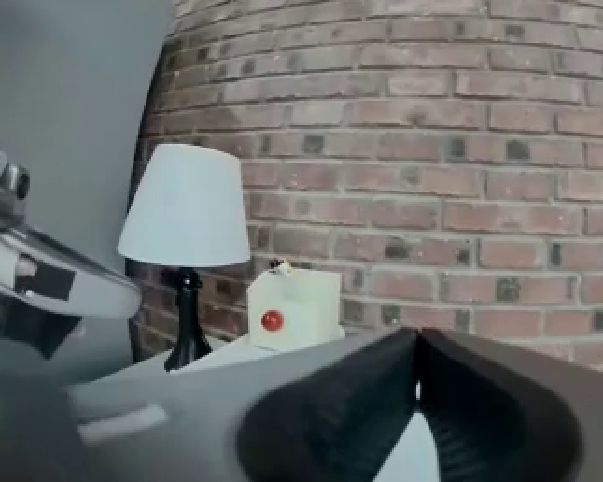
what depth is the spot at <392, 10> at Maybe 41.7 cm.
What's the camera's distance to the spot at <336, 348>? Depth: 10.4 cm.
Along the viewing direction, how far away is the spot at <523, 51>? The spot at <523, 51> sits about 30.8 cm away.
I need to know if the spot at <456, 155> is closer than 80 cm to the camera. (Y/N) Y
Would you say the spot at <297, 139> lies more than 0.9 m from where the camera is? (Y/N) N
